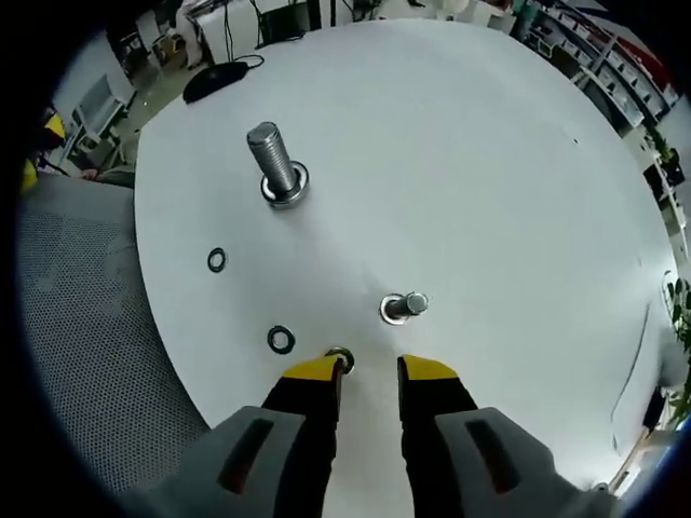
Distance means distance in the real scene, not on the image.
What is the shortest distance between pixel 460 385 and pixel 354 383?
0.076m

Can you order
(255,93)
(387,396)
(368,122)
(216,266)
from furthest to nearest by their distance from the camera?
(255,93) → (368,122) → (216,266) → (387,396)

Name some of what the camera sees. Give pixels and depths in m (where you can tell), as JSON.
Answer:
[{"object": "smaller bolt", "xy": [404, 307]}, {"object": "big stud", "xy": [276, 167], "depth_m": 0.125}]

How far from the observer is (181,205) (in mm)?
164

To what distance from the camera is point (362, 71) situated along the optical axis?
218 mm

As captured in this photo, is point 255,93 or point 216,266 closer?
point 216,266

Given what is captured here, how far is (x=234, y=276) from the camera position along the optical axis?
0.148m

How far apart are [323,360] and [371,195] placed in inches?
4.67

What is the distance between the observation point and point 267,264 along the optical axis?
0.150m

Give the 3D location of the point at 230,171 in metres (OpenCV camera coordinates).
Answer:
(-0.118, -0.079, 0.173)

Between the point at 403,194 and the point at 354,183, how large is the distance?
0.038 meters

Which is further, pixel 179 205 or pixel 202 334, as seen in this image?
pixel 179 205

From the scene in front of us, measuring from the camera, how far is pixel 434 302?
0.145 m

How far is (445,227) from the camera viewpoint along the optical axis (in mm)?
160

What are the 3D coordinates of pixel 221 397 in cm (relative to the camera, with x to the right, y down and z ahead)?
(-10.3, 10.4, 12.3)

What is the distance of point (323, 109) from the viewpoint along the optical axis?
0.194 m

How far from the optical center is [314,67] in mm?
223

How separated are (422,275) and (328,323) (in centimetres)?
6.9
